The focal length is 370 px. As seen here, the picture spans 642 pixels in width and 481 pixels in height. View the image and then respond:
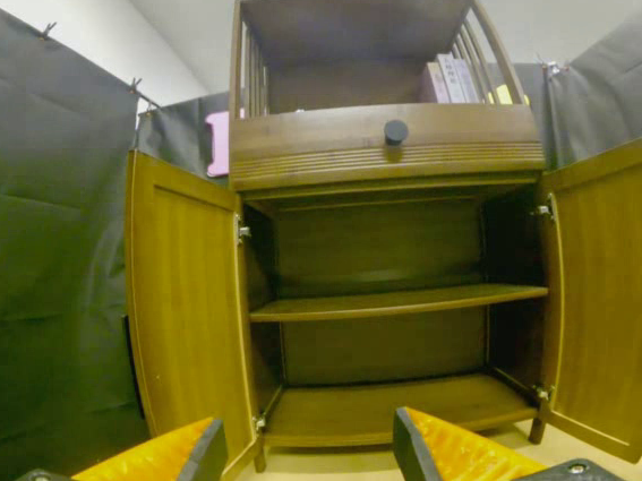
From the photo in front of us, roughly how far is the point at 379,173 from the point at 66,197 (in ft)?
3.856

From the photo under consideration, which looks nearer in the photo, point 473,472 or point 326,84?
point 473,472

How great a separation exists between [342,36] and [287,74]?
0.833 ft

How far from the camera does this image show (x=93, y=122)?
4.283 feet

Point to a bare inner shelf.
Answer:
(395, 303)

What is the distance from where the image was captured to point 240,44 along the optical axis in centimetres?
78.0

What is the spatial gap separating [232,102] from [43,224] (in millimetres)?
875

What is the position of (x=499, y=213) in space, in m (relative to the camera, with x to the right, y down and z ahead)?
(0.445, -0.075, 0.822)

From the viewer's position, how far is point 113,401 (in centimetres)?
111.0

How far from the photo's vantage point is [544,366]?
556 mm

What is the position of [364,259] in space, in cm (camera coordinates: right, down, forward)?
(11.8, 6.0, 98.3)

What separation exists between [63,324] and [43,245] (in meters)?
0.325

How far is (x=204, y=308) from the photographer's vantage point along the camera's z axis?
1.744 ft

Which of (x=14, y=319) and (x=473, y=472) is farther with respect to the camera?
(x=14, y=319)

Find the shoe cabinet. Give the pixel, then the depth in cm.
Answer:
[383,151], 63.9 cm

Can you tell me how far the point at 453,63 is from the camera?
0.865 metres

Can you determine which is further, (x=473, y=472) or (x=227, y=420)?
(x=227, y=420)

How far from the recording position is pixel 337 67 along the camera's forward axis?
1.097m

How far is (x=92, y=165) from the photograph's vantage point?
4.225ft
